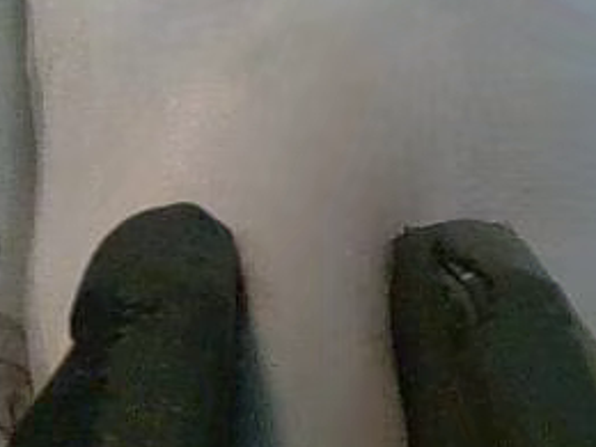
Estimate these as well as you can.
Of the two, the spot at pixel (x=587, y=386) and the spot at pixel (x=280, y=60), which is closest to the camera? The spot at pixel (x=587, y=386).
Depth comparison between the spot at pixel (x=198, y=111) and the spot at pixel (x=315, y=418): which is farther? The spot at pixel (x=198, y=111).
The spot at pixel (x=209, y=326) to the spot at pixel (x=198, y=111), how far? 1.7 inches.
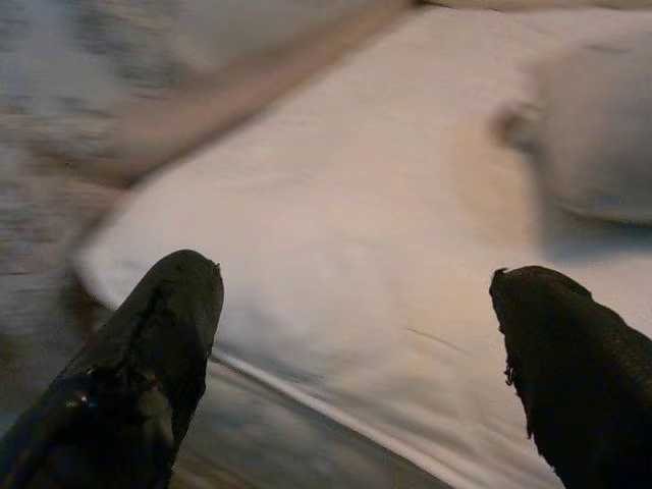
Of the two, the spot at pixel (x=326, y=396) and the spot at pixel (x=229, y=463), which is closest to the camera? The spot at pixel (x=326, y=396).
Depth comparison between the spot at pixel (x=604, y=341) and the spot at pixel (x=246, y=436): which is farther? The spot at pixel (x=246, y=436).
The spot at pixel (x=548, y=100) to the spot at pixel (x=414, y=358), how far? 12.2 inches.
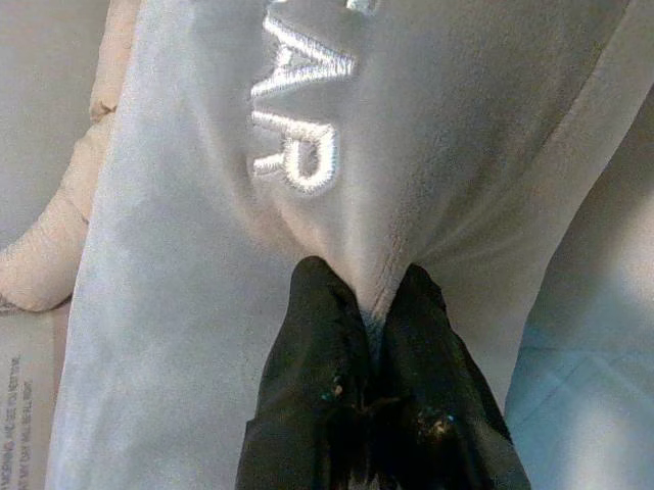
Of the two, the spot at pixel (x=418, y=200) and the spot at pixel (x=200, y=298), which is closest to the camera? The spot at pixel (x=418, y=200).
Depth comparison between the spot at pixel (x=571, y=64) and the spot at pixel (x=149, y=315): which is farther? The spot at pixel (x=149, y=315).
The spot at pixel (x=149, y=315) to the spot at pixel (x=404, y=61), how far? 4.3 inches.
